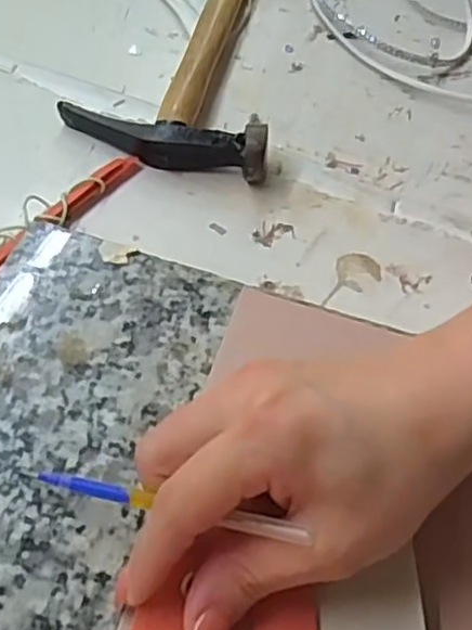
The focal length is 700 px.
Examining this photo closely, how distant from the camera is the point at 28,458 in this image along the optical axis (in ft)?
0.99

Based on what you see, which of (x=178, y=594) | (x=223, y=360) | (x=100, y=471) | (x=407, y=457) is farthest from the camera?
(x=223, y=360)

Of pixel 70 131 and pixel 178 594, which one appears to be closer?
pixel 178 594

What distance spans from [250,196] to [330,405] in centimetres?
20.5

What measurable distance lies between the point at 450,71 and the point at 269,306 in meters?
0.27

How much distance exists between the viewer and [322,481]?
9.29 inches

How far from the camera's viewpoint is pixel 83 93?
46.1 centimetres

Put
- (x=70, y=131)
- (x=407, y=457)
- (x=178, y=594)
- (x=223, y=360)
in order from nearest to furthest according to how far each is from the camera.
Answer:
(x=407, y=457) → (x=178, y=594) → (x=223, y=360) → (x=70, y=131)

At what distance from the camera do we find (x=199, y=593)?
258mm

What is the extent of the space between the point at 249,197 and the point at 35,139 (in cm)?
14.6

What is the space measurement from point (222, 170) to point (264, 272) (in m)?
0.08

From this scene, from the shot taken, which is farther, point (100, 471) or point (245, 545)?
point (100, 471)

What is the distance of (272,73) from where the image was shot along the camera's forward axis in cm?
49.3

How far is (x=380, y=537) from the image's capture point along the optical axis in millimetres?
247

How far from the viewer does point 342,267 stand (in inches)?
15.65

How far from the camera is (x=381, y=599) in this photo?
0.28 metres

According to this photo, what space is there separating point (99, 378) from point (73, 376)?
0.01 meters

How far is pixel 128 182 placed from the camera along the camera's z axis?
413 millimetres

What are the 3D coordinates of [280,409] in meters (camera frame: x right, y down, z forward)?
(0.014, 0.029, 0.238)

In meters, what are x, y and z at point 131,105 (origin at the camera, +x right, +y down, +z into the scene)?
(-0.072, -0.143, 0.457)

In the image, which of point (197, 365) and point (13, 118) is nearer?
point (197, 365)

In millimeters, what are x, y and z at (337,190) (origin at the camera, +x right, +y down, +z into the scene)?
(62, -78, 429)

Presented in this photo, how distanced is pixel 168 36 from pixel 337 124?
0.15 m
